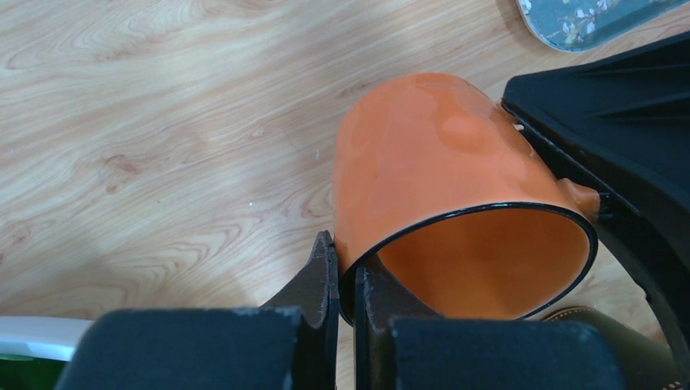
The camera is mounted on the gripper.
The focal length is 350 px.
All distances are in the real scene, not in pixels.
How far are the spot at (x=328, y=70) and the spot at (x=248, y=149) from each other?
8.6 centimeters.

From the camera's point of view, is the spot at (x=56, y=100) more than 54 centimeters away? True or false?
False.

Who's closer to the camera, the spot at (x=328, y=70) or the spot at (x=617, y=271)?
The spot at (x=328, y=70).

